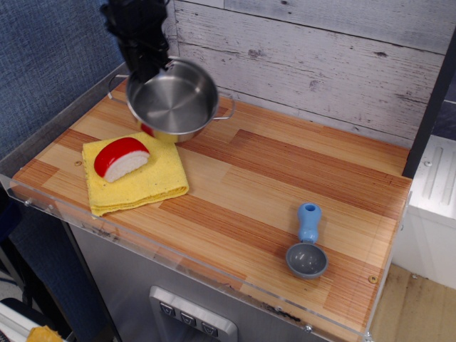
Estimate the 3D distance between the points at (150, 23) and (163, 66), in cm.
4.4
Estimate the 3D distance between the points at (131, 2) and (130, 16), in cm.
1.3
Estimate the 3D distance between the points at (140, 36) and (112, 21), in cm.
4.2
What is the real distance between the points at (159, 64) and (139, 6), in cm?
5.7
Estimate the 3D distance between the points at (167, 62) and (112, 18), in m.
0.077
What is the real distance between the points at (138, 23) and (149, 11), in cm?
1.6
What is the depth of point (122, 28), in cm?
42.5
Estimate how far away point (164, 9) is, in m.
0.432
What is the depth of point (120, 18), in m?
0.415
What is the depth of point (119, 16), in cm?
41.4
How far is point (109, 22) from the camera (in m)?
0.464
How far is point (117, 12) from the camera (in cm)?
41.1
